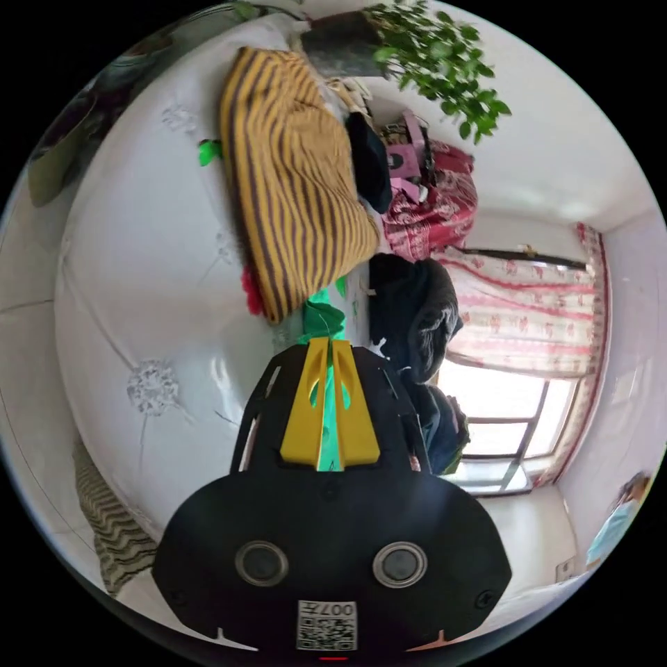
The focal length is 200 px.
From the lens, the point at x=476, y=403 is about 84 in away.
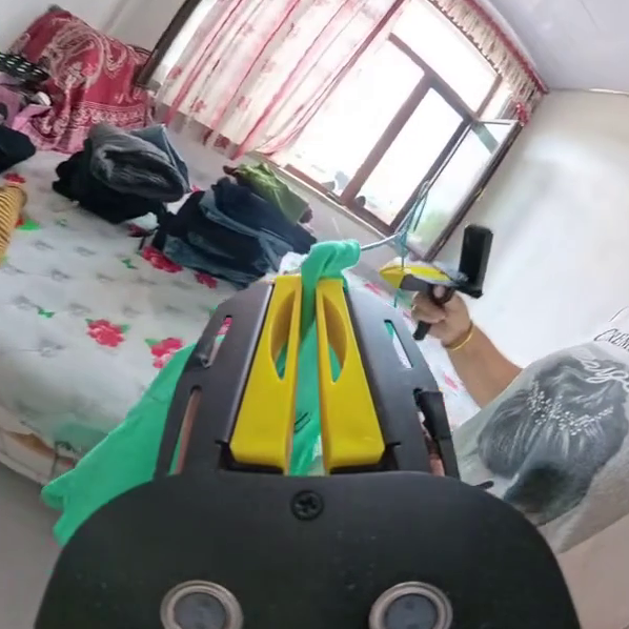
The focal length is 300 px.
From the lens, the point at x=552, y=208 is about 80 in away.
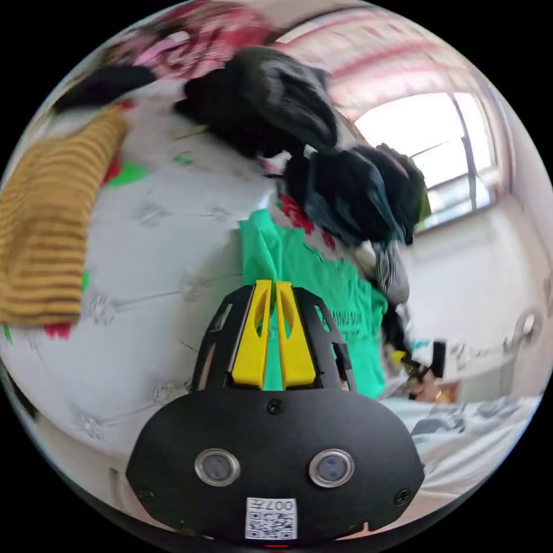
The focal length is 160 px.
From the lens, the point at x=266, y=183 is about 18 in away.
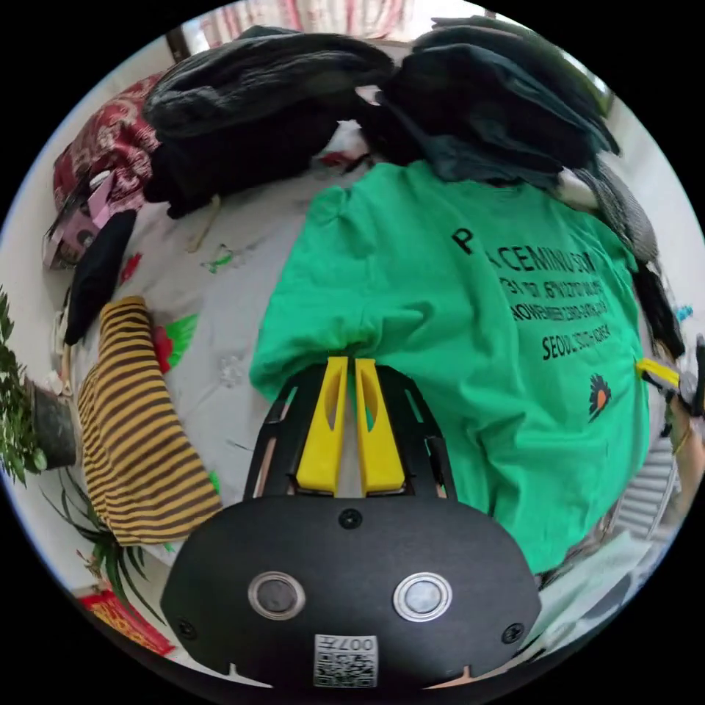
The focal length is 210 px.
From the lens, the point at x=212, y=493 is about 7 in away.
